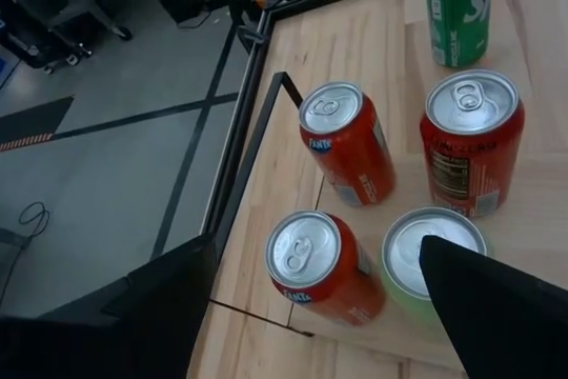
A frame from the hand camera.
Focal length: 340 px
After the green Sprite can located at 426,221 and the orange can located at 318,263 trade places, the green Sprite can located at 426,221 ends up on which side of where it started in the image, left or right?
left
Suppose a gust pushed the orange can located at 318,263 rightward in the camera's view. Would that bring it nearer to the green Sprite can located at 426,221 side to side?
yes
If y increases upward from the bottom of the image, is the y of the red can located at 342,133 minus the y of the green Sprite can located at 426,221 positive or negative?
positive
